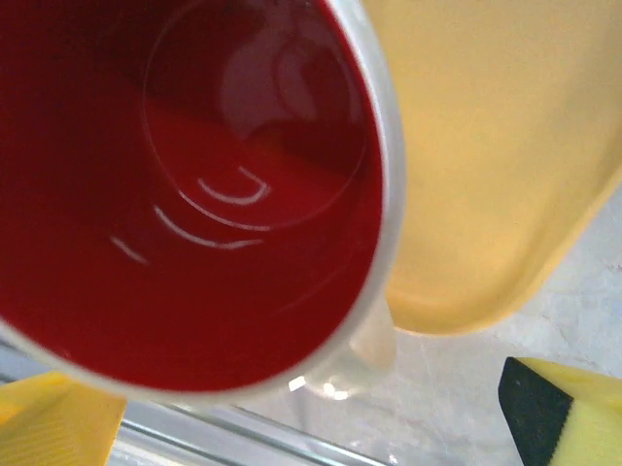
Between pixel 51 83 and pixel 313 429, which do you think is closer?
pixel 51 83

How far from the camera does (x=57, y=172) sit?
9.0 cm

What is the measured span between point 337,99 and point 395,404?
0.450 feet

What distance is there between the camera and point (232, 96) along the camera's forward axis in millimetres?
123

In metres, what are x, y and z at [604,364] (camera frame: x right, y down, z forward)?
(0.118, 0.052, 0.150)

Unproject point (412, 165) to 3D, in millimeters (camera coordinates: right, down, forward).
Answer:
(35, -23, 126)

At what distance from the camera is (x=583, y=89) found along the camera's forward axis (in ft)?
0.356

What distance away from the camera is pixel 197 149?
129 mm

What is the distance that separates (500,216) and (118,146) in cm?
12.3

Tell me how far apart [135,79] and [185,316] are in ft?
0.248

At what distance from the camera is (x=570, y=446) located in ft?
0.229

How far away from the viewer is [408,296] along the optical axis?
14.5 centimetres

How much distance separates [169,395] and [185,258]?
47mm

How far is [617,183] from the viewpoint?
4.35 inches

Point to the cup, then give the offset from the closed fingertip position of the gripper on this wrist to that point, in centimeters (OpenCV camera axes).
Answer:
(194, 194), offset (-4.0, -4.9, 3.9)

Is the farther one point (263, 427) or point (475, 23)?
point (263, 427)

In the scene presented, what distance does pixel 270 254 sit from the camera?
0.393ft

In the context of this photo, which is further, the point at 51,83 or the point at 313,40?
the point at 313,40
